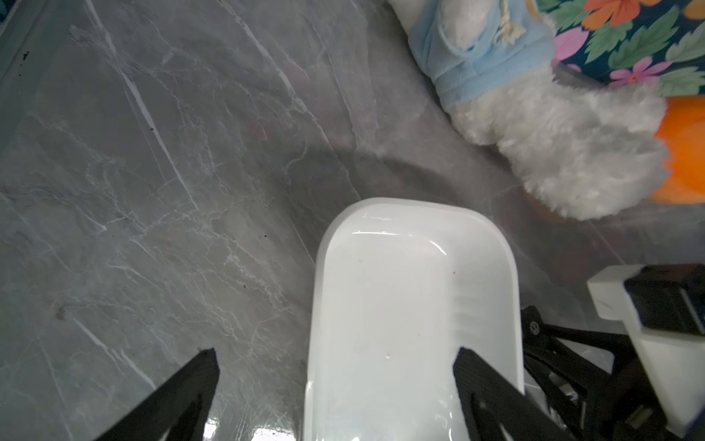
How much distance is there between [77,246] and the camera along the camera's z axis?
7.54 inches

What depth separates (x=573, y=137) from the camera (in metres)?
0.176

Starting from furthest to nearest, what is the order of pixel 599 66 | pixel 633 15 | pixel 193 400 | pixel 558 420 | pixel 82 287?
pixel 599 66 > pixel 633 15 > pixel 558 420 > pixel 82 287 > pixel 193 400

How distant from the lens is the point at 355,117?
0.260 metres

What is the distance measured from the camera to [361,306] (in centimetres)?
23.0

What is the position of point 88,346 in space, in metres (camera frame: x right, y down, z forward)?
(-0.189, 0.087, 0.184)

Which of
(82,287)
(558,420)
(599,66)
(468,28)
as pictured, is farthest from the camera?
(599,66)

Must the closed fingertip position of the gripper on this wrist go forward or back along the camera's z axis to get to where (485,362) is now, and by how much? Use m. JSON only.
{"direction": "back", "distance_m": 0.020}

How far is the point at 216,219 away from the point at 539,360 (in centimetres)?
29.7

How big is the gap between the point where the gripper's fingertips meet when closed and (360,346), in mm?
143

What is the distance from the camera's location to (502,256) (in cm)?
20.9

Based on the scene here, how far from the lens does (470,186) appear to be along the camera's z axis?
28.0 cm

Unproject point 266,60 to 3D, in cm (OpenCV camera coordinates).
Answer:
(-7.5, -15.3, 24.8)

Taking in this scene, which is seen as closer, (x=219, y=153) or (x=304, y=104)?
(x=219, y=153)

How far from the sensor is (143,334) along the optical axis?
0.192m

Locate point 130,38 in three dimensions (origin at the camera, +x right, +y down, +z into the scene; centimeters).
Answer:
(-19.2, -15.7, 22.5)

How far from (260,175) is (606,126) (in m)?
0.266

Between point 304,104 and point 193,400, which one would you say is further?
point 304,104

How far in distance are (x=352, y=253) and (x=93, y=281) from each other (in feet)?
0.681

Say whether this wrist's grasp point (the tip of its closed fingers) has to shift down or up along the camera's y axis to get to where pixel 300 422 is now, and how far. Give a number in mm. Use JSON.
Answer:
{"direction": "down", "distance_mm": 107}

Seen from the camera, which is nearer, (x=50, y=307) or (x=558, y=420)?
(x=50, y=307)

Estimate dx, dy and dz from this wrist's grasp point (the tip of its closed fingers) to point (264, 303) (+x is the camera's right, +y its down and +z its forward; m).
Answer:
(-0.067, 0.016, 0.119)

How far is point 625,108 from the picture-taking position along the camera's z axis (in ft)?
0.722

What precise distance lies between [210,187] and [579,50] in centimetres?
51.4

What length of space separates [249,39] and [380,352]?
313 millimetres

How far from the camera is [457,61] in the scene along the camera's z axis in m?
0.207

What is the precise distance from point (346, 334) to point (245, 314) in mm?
90
